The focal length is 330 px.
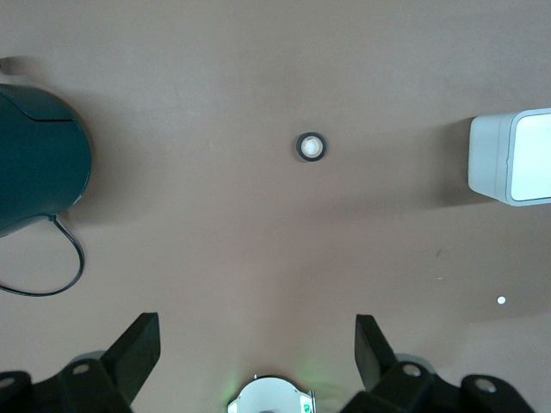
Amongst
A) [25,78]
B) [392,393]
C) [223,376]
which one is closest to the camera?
[392,393]

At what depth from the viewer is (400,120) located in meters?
0.610

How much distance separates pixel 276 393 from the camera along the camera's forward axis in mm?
712

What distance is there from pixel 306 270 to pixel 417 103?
380 mm

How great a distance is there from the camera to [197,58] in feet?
1.880

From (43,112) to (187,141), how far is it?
221 millimetres

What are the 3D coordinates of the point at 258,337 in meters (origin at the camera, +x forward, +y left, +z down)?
(0.716, 0.042, 0.274)

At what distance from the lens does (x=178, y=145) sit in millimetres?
610

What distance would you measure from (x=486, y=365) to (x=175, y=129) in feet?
2.765

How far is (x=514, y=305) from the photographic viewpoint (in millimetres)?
715

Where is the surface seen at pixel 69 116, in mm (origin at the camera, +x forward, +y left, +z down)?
(568, 359, -161)

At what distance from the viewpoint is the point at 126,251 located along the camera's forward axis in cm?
65.9

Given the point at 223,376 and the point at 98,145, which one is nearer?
the point at 98,145

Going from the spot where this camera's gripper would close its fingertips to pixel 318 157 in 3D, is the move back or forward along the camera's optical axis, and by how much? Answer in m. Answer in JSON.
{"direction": "forward", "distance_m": 0.443}

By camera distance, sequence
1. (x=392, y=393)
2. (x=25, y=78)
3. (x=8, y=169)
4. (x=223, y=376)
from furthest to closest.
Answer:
(x=223, y=376)
(x=25, y=78)
(x=8, y=169)
(x=392, y=393)

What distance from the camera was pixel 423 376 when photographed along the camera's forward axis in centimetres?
10.1

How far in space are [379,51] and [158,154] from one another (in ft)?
1.425

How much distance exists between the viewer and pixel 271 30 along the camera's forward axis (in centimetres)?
56.5

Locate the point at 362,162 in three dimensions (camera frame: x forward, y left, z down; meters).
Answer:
(0.627, -0.159, -0.090)

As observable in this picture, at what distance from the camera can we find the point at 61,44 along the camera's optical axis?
22.08 inches

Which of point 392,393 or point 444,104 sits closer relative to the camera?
point 392,393

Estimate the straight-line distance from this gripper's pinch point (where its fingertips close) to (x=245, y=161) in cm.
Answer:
48.4

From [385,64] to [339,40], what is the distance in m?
0.091

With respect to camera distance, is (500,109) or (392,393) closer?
(392,393)

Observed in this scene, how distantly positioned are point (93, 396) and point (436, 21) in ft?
2.262

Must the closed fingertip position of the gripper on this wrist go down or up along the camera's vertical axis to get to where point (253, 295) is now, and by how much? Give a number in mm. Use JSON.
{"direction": "down", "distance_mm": 114}

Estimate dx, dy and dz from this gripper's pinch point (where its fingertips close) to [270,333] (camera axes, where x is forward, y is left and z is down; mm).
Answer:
(550, 6, 202)
